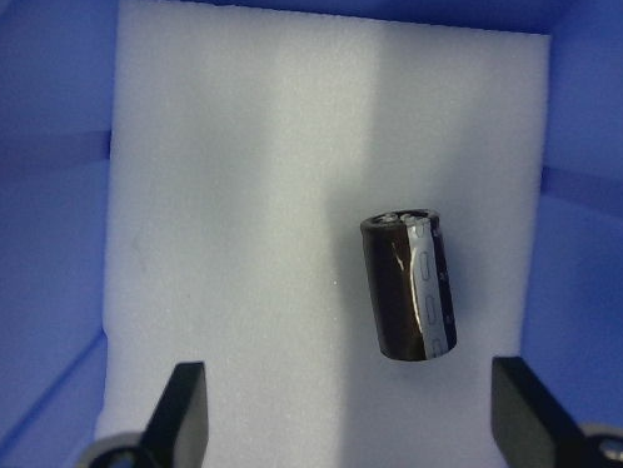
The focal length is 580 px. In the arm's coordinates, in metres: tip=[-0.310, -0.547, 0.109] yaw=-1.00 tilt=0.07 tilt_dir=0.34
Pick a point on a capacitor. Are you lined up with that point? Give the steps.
Capacitor: at (404, 248)
Spot straight below the gripper: (328, 297)
Error right in the picture ~ 0.029 m
Error up in the picture ~ 0.025 m
Picture right, in the arm's axes = (cos(yaw), sin(yaw)) = (cos(-1.00), sin(-1.00)) = (0.540, -0.841)
Picture up, in the arm's axes = (-sin(yaw), cos(yaw)) = (0.841, 0.540)
Move = error right * picture right + error up * picture up = 0.029 * (0.540, -0.841) + 0.025 * (0.841, 0.540) = (0.037, -0.011) m
Goal = tip + move = (-0.310, -0.547) + (0.037, -0.011) = (-0.273, -0.558) m
Length of the move = sqrt(0.037**2 + (-0.011)**2) = 0.039 m
Lined up (within 0.02 m)? 0.039 >= 0.02, so no
